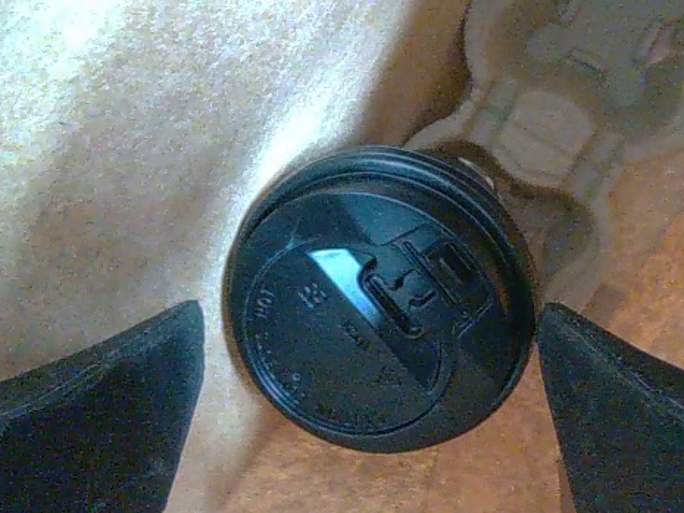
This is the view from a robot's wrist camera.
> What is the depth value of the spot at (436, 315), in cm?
The depth is 13.8 cm.
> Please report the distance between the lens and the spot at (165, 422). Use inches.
About 5.1 in from the camera.
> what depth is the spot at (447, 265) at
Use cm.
Estimated at 13.4 cm.
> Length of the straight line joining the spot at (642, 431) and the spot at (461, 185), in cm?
About 6.7 cm.
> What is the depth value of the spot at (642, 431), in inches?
Approximately 3.4 in.
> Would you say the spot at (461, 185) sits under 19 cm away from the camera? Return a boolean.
True
